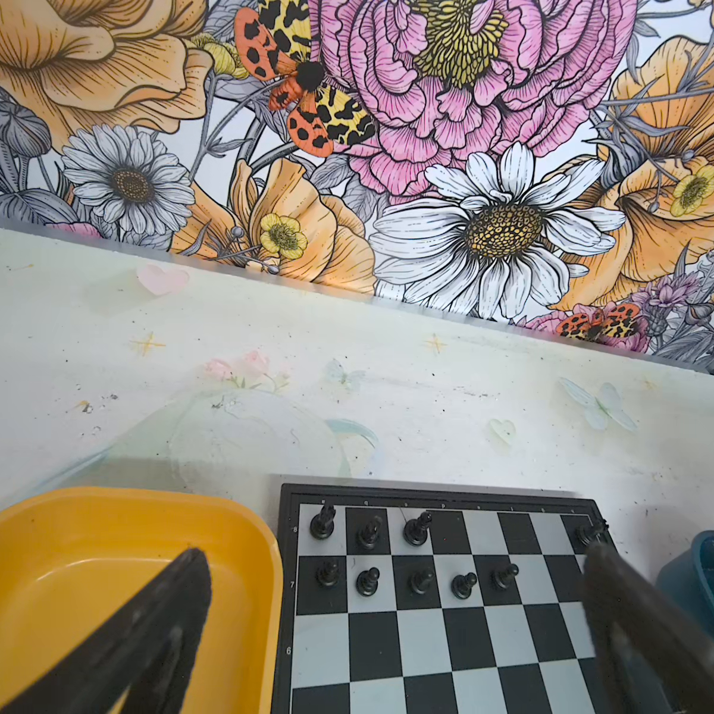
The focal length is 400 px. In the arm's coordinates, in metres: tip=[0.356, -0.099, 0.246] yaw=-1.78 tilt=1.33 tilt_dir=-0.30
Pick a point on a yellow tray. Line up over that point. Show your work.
Yellow tray: at (58, 557)
Going straight down, the gripper lands: below the picture
Error right in the picture ≈ -0.147 m
Error up in the picture ≈ 0.071 m
Picture right, in the arm's axes = (cos(yaw), sin(yaw)) = (cos(-1.78), sin(-1.78)) = (-0.208, -0.978)
Picture up, in the arm's axes = (-sin(yaw), cos(yaw)) = (0.978, -0.208)
Move = error right × picture right + error up × picture up = -0.147 × (-0.208, -0.978) + 0.071 × (0.978, -0.208) = (0.100, 0.129) m
New position = tip + move = (0.356, -0.099) + (0.100, 0.129) = (0.456, 0.030) m
Length of the move = √(0.100² + 0.129²) = 0.163 m
Already lined up (within 0.02 m)? 0.163 ≥ 0.02, so no
